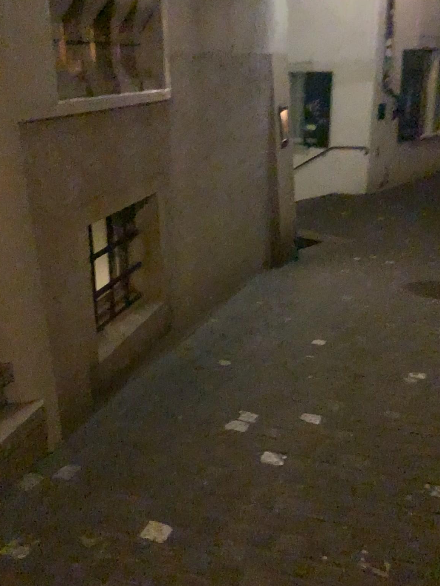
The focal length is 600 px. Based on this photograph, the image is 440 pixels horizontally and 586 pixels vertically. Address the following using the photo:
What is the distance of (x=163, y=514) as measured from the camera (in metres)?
2.23

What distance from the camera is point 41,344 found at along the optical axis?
2469 mm

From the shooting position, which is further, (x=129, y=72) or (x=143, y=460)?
(x=129, y=72)

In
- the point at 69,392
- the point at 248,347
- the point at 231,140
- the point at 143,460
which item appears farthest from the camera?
the point at 231,140

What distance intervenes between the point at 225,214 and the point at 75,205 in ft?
7.82

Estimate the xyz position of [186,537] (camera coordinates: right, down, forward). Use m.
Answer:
(-0.12, 0.85, 2.11)

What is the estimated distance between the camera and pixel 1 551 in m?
2.01

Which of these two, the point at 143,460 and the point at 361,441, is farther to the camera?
the point at 361,441

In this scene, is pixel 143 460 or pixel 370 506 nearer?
pixel 370 506

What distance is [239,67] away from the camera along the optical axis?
4903 millimetres

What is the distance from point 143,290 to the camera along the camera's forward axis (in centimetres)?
374

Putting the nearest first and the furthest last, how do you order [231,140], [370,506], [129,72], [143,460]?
[370,506]
[143,460]
[129,72]
[231,140]

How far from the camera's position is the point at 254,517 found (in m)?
2.25

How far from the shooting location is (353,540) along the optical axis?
84.7 inches

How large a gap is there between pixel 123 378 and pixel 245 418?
773mm

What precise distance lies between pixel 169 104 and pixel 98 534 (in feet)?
8.17

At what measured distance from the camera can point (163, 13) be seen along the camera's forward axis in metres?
3.41

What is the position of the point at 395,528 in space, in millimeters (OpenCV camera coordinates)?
(647, 867, 2227)

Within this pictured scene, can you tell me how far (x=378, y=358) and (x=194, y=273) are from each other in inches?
56.7

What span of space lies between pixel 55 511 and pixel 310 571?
928 millimetres

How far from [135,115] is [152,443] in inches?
67.1

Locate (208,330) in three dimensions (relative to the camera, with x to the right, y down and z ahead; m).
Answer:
(-0.08, 0.27, 4.32)

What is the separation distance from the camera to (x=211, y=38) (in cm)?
425
